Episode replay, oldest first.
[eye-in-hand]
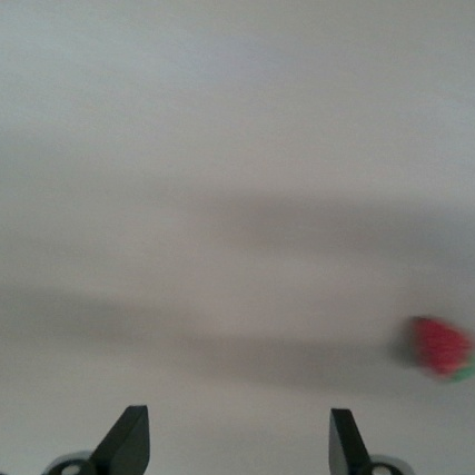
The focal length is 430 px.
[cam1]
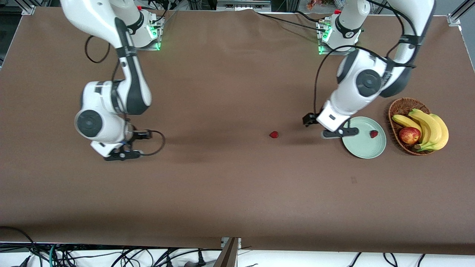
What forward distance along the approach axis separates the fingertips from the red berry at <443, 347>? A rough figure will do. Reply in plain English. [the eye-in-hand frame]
84 mm ahead.
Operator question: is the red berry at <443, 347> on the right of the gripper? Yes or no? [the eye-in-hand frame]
Yes.
